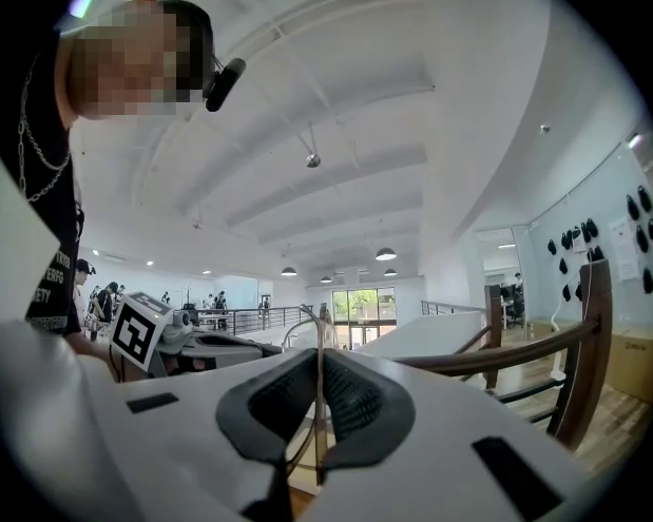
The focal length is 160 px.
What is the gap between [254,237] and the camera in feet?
17.916

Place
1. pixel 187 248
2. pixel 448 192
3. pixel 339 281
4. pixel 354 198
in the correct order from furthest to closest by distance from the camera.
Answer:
1. pixel 339 281
2. pixel 187 248
3. pixel 354 198
4. pixel 448 192

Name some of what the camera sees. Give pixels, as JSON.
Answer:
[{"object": "glasses", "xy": [319, 457]}]

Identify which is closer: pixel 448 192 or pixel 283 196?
pixel 448 192

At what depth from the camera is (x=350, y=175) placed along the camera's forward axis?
9.922 feet

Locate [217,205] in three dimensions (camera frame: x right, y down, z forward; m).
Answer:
(-2.861, -1.499, 3.608)

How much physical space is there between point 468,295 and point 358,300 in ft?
16.403

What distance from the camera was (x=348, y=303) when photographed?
6.976 meters

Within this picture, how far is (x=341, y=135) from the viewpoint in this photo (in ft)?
7.166

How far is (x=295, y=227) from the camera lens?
4995 mm

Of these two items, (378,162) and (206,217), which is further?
(206,217)

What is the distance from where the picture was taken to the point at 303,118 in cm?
178.7

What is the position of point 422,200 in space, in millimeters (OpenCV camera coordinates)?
(2545, -1611, 3734)

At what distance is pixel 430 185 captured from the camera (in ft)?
8.831

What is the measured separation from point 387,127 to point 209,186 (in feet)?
11.642

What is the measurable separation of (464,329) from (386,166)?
2992 millimetres

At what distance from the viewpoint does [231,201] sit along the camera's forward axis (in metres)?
3.611

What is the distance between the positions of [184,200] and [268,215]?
2280 millimetres
